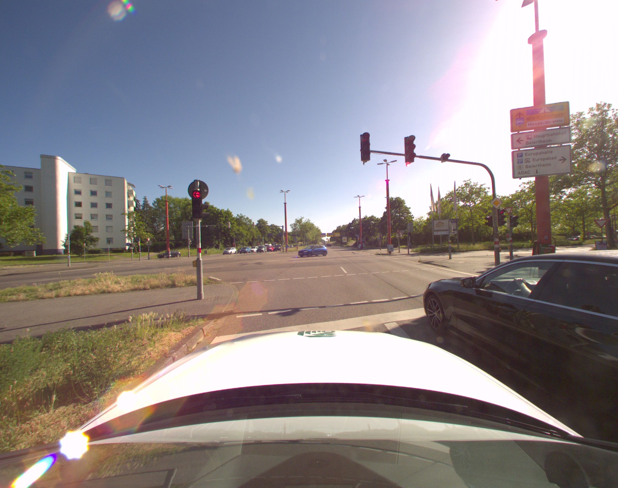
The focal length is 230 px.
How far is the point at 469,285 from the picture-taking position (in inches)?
120

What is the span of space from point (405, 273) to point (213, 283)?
8.99 m

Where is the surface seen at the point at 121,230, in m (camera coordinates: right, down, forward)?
(-46.99, -3.04, 56.62)

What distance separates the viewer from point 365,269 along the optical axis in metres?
13.6

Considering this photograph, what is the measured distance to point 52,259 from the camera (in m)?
40.7

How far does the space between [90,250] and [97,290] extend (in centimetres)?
5762

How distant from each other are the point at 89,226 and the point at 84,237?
292 cm

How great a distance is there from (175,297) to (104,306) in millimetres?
1679

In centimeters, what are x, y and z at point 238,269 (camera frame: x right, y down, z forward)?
(-495, 172, 1529)

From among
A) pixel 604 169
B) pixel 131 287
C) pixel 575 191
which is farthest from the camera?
pixel 575 191

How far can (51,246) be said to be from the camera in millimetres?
47563

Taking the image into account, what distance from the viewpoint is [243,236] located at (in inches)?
3019

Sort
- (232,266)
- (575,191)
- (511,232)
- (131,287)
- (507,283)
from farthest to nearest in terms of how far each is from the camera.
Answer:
(511,232)
(575,191)
(232,266)
(131,287)
(507,283)

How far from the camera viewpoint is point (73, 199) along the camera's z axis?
172 ft

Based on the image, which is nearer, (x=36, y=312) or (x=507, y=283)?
(x=507, y=283)

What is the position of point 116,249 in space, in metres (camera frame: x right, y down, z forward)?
(-44.26, 1.57, 51.93)

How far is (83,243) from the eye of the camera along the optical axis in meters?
43.2

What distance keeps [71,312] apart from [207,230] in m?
61.4

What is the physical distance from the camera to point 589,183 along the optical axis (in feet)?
84.3

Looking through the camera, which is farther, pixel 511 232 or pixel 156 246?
pixel 511 232

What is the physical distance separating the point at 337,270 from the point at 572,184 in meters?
25.8

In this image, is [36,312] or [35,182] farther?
[35,182]

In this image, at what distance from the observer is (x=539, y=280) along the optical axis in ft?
7.44
